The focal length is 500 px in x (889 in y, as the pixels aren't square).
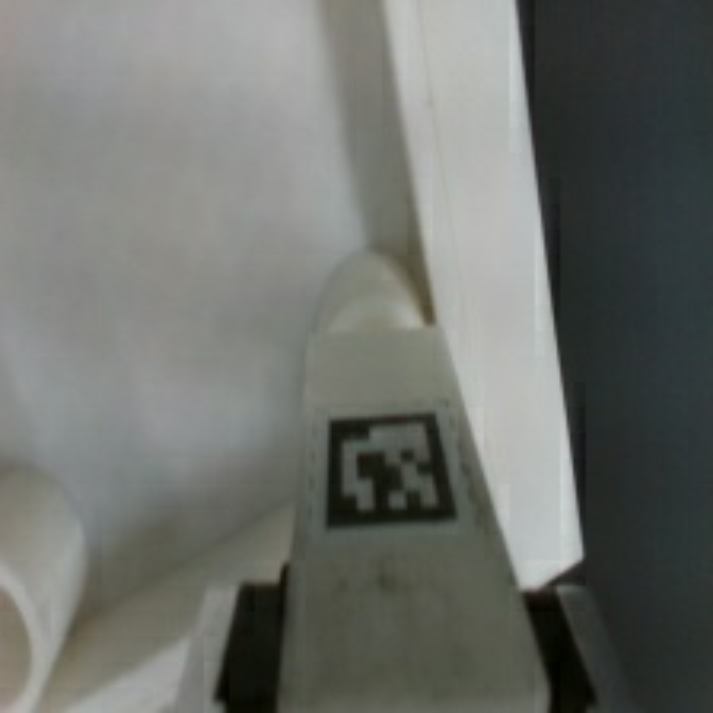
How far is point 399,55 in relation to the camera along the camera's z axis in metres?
0.112

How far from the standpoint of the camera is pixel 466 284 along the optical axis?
12.3 centimetres

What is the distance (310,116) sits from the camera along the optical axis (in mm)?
140

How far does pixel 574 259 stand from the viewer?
15.2 centimetres

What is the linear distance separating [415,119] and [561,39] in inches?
2.11

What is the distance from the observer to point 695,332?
0.518 ft

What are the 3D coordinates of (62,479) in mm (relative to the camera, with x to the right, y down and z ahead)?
(-93, 22, 157)

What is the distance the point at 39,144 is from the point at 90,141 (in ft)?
0.046

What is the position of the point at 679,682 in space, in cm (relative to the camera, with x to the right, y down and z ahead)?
(11.5, 6.8, 18.2)

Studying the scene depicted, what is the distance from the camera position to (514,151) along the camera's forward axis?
0.117m

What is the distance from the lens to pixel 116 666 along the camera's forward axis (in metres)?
0.144

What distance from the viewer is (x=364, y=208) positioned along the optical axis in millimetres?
145

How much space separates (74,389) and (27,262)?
0.079 ft

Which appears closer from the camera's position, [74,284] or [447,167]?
[447,167]

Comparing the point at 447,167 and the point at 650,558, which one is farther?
the point at 650,558

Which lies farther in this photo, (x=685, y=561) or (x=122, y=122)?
(x=685, y=561)

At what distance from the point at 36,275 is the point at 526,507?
0.143 meters

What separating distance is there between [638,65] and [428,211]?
0.072 meters

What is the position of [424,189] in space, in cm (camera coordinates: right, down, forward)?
(1.5, -2.1, 11.8)

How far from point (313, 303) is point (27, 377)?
0.087m

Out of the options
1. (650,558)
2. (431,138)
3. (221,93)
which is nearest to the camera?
(431,138)

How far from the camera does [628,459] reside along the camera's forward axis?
0.541ft

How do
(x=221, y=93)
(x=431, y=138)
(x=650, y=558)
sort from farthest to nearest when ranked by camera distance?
(x=650, y=558) → (x=221, y=93) → (x=431, y=138)
